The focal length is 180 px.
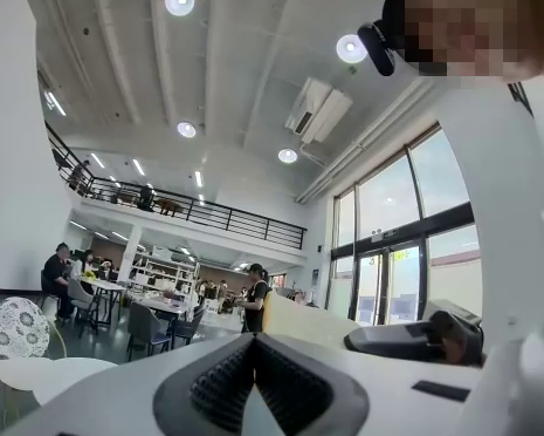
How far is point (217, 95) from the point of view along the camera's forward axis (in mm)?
4288

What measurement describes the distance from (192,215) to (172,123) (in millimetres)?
3049

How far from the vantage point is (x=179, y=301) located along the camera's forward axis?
252.5cm

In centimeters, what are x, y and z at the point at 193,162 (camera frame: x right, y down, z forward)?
(-245.7, -185.8, 532.7)

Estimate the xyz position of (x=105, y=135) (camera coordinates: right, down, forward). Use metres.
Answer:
(-5.488, -3.135, 4.385)

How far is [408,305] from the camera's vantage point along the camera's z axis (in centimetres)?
232.9

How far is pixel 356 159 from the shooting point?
4.29 meters

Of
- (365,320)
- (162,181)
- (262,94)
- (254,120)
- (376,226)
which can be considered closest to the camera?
(365,320)

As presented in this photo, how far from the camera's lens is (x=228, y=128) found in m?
5.25

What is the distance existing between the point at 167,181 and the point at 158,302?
5077 millimetres

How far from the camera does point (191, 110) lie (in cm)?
465.1

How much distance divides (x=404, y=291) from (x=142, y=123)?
828.7 cm

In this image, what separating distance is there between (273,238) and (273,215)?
78.1 cm

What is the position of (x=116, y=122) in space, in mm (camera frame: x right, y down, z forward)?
(-5028, -3497, 4407)

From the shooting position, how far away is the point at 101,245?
5.14 metres

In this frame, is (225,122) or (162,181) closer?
(225,122)

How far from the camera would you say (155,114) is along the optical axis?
4560 millimetres

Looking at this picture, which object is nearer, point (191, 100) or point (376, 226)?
point (376, 226)

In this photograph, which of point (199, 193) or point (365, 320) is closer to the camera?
point (365, 320)

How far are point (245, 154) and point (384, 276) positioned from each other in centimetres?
528.4

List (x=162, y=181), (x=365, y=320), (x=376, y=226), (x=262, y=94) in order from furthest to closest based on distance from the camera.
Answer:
(x=162, y=181)
(x=262, y=94)
(x=376, y=226)
(x=365, y=320)

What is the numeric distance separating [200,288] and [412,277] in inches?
253.94

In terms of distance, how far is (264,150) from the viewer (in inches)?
229.51
